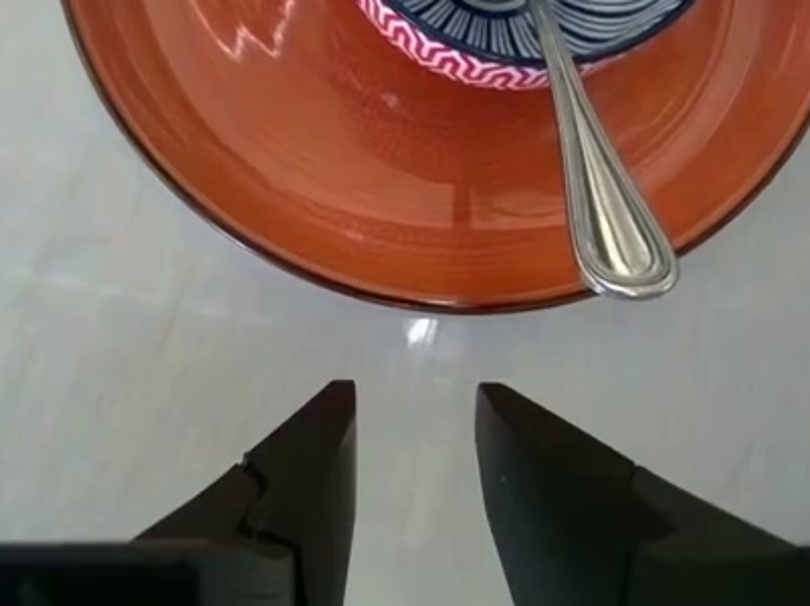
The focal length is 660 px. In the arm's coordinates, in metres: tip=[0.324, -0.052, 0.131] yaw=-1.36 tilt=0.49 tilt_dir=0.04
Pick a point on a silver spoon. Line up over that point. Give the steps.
Silver spoon: at (596, 168)
Going straight down, the gripper lands at: (358, 397)
Gap right in the image ≈ 0.044 m
Gap up in the image ≈ 0.051 m
Image right, in the arm's axes = (cos(yaw), sin(yaw)) = (cos(-1.36), sin(-1.36)) = (0.209, -0.978)
Image up, in the arm's axes = (-sin(yaw), cos(yaw)) = (0.978, 0.209)
Move = gap right × image right + gap up × image up = 0.044 × (0.209, -0.978) + 0.051 × (0.978, 0.209) = (0.059, -0.032) m
Target = tip + move = (0.324, -0.052) + (0.059, -0.032) = (0.383, -0.084) m
Length of the move = √(0.059² + (-0.032)²) = 0.067 m
Lined up before moving (within 0.02 m)? 0.067 ≥ 0.02, so no
